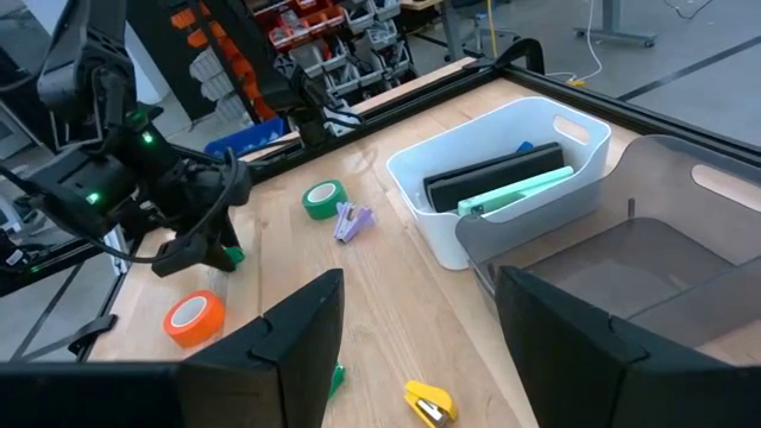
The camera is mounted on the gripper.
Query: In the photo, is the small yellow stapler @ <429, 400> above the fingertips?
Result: no
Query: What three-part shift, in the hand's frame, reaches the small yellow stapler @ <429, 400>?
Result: right by 2 centimeters, then down by 16 centimeters, then forward by 11 centimeters
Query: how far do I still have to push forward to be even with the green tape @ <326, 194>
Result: 42 centimeters
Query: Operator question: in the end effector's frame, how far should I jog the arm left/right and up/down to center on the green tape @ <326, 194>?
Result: left by 9 centimeters, then down by 10 centimeters
